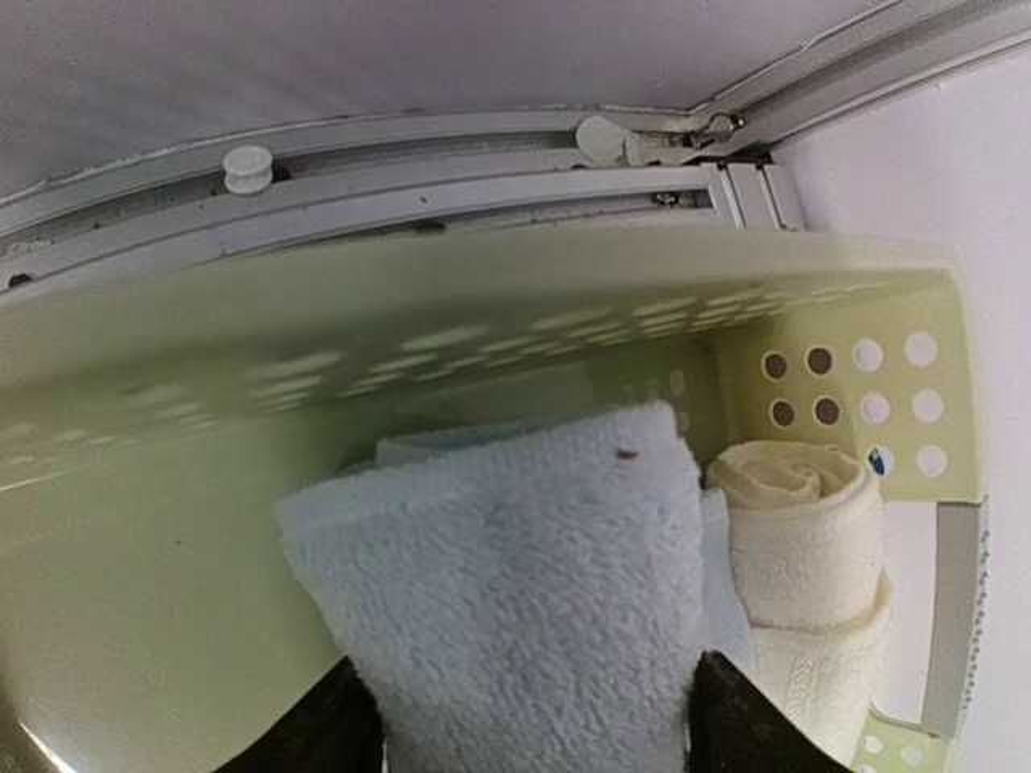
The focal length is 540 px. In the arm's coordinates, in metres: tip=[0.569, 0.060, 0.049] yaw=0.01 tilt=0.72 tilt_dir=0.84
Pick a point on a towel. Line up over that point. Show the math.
Towel: pixel (807, 519)
Where the gripper would land: (534, 684)
Gap right in the image ≈ 0.053 m
Gap up in the image ≈ 0.029 m
Image right, in the arm's axes = (cos(yaw), sin(yaw)) = (cos(0.01), sin(0.01)) = (1.000, 0.010)
Image up, in the arm's axes = (-sin(yaw), cos(yaw)) = (-0.010, 1.000)
Move = gap right × image right + gap up × image up = 0.053 × (1.000, 0.010) + 0.029 × (-0.010, 1.000) = (0.053, 0.030) m
Goal = tip + move = (0.569, 0.060) + (0.053, 0.030) = (0.622, 0.090) m
Length of the move = √(0.053² + 0.030²) = 0.061 m
Lined up to begin with (within 0.02 m)? 0.061 ≥ 0.02, so no
